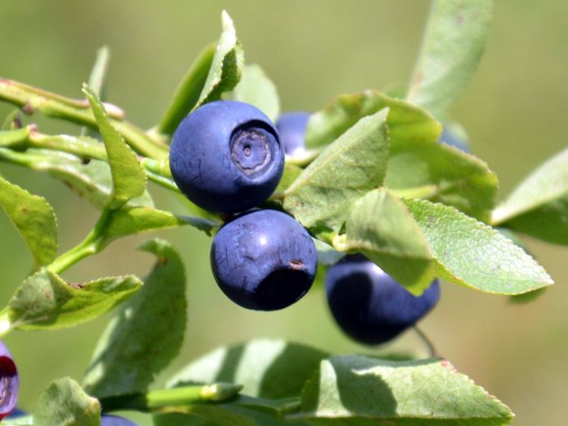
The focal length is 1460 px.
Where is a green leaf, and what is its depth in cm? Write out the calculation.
Position in the image: (401, 404)
Opposite edges: (304, 391), (512, 418)
Size in pixels = sqrt((512 - 304)**2 + (418 - 391)**2) = 210 px
Actual size ~ 1.5 cm
Distance = focal length * actual size / size in pixels = 1460 * 1.5 / 210 = 10.4 cm
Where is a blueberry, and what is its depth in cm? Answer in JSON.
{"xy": [226, 157], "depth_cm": 10.0}
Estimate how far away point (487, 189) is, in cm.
11.8
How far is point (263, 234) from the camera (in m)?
0.10
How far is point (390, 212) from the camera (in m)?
0.09
